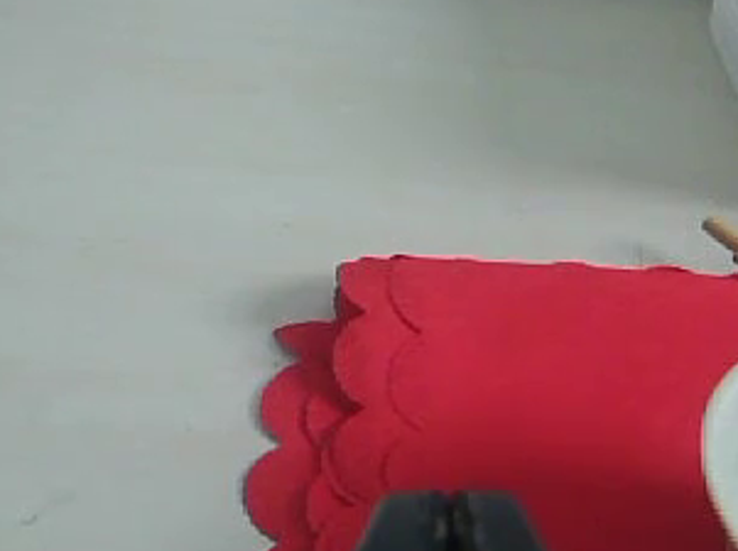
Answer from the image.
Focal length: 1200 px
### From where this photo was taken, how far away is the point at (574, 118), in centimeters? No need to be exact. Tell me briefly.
The distance between the lens and the point at (574, 118) is 54 centimeters.

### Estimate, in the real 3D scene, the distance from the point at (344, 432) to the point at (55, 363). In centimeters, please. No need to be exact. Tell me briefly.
Taking depth into account, the point at (344, 432) and the point at (55, 363) are 10 centimeters apart.

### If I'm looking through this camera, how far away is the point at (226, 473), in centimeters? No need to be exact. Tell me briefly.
The distance between the lens and the point at (226, 473) is 36 centimeters.

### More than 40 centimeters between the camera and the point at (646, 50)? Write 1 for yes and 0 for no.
1

